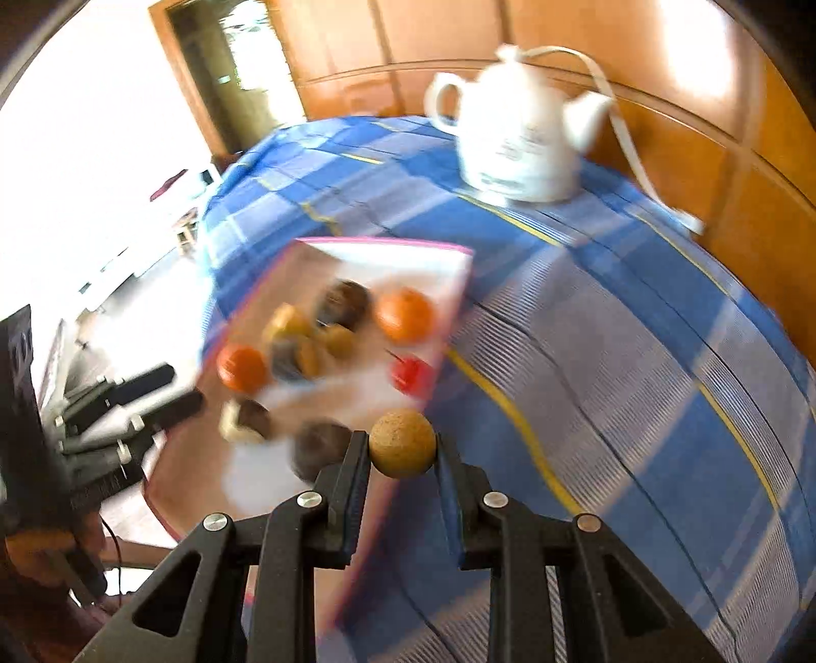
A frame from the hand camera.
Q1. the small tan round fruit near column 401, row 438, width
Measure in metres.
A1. 0.024 m

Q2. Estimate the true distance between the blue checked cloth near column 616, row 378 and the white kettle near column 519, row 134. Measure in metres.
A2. 0.253 m

